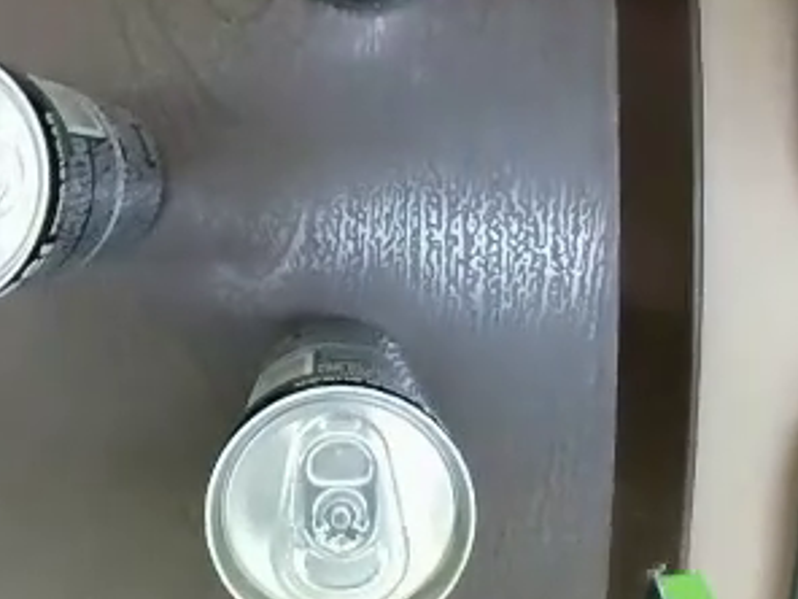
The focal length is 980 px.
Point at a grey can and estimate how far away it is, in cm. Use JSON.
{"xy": [338, 511], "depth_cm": 17.8}
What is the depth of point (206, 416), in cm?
30.2
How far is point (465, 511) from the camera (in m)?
0.182
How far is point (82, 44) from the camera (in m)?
0.287
